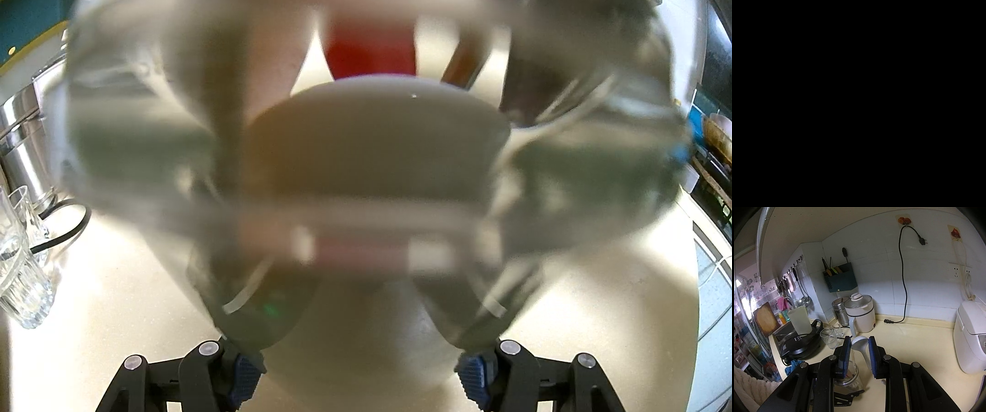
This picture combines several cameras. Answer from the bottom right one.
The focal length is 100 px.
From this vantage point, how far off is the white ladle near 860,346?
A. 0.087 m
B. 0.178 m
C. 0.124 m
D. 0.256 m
C
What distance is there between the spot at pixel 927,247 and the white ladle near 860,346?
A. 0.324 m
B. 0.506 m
B
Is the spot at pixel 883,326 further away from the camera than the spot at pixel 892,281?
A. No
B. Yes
B
